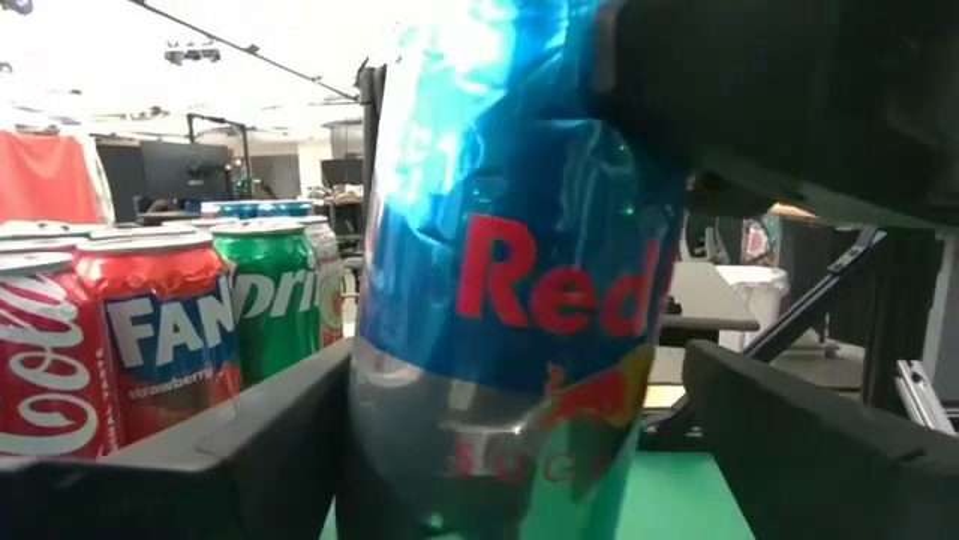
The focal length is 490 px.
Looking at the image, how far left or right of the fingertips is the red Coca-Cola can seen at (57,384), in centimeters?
14.5 cm to the left.
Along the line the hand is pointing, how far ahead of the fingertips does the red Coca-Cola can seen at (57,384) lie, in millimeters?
34 mm.
